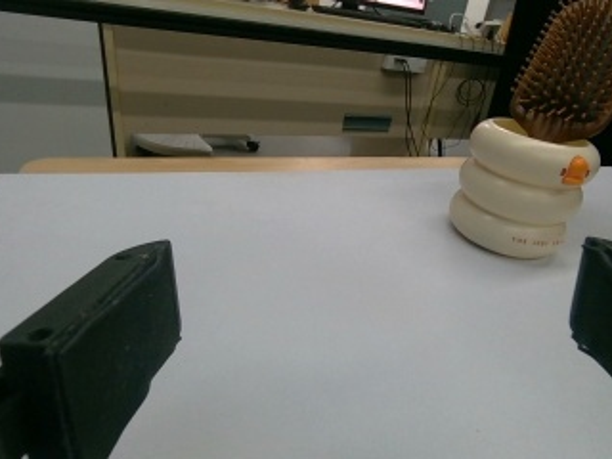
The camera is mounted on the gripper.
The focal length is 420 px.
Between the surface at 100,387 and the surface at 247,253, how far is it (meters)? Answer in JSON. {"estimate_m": 0.239}
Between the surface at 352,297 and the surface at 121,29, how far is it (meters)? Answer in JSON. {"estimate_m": 1.247}
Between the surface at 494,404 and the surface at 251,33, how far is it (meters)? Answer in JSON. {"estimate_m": 1.052}
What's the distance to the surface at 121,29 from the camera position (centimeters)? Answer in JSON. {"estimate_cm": 120.6}
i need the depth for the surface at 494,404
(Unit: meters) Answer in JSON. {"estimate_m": 0.206}
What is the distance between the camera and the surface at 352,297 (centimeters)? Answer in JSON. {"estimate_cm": 27.2}
